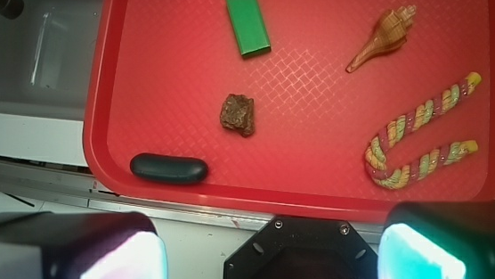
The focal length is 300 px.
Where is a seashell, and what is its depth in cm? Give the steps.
Position in the image: (384, 39)
Endpoints: (372, 33), (397, 49)
Apparent size = sqrt((397 - 372)^2 + (49 - 33)^2) = 30 px
Actual size ≈ 2.8 cm
Depth = focal length * actual size / apparent size = 300 * 2.8 / 30 = 28.0 cm
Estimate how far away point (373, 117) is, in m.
0.28
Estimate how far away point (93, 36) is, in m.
0.30
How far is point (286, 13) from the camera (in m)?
0.29
